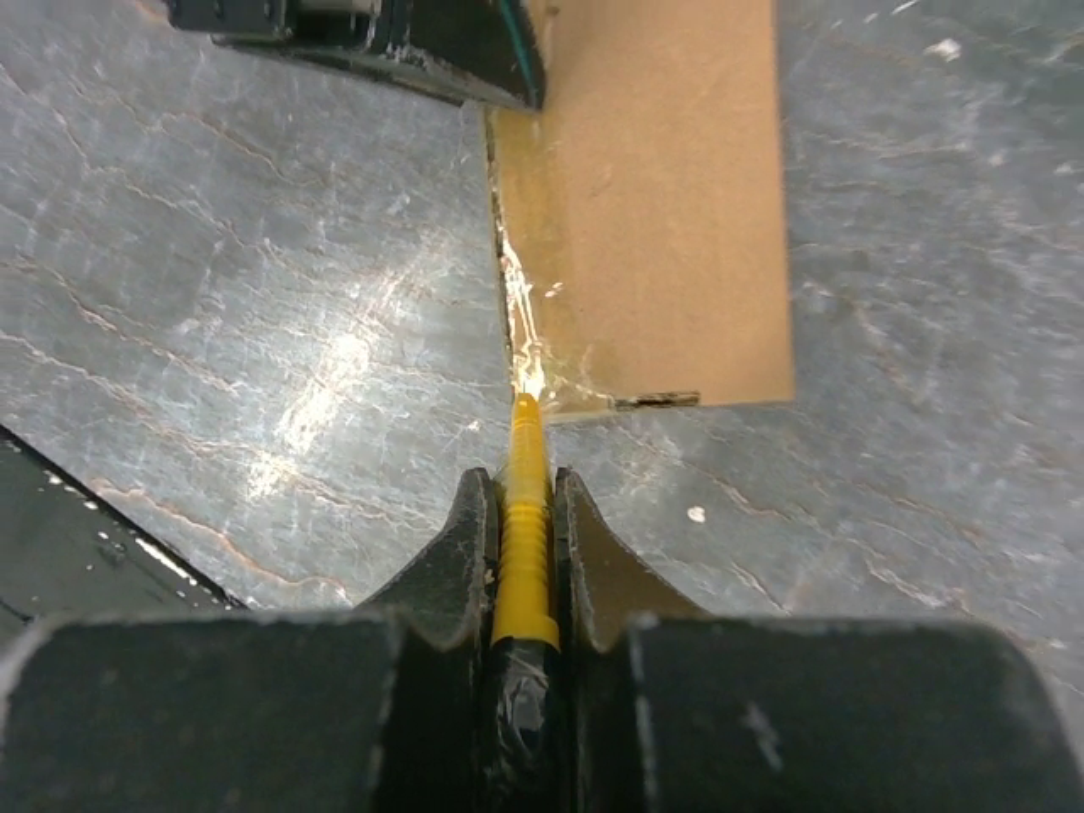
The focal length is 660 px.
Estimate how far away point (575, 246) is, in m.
0.212
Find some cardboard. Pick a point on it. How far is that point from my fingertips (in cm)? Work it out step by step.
Where the fingertips would meet: at (529, 488), depth ≈ 14.9 cm
Cardboard: at (637, 193), depth ≈ 21.1 cm
Forward = object depth - fingertip depth = 21.1 - 14.9 = 6.2 cm
Right of the fingertips ≈ 3.4 cm
Down from the fingertips ≈ -8.6 cm
Straight-line distance = √(forward² + right² + down²) = √(6.2² + 3.4² + (-8.6)²) = 11.1 cm
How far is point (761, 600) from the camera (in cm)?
27.4
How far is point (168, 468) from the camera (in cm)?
28.2
